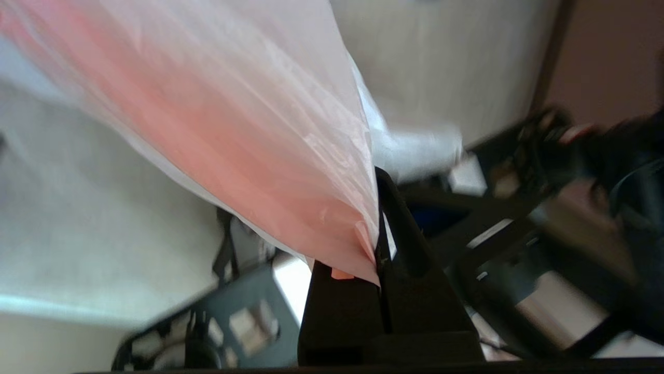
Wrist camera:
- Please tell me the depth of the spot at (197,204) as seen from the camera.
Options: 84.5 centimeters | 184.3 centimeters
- 84.5 centimeters
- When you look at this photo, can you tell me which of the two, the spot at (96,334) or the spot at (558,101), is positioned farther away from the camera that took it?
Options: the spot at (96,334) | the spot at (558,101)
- the spot at (558,101)
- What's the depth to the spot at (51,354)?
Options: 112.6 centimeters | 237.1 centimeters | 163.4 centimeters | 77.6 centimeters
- 77.6 centimeters
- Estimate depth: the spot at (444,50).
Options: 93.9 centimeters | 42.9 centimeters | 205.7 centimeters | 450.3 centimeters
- 93.9 centimeters
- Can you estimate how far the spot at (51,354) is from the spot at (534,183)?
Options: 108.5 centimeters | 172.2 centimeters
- 108.5 centimeters
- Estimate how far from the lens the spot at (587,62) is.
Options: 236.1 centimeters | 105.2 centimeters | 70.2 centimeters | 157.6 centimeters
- 105.2 centimeters
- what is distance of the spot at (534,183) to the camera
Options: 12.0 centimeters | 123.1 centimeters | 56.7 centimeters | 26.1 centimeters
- 56.7 centimeters
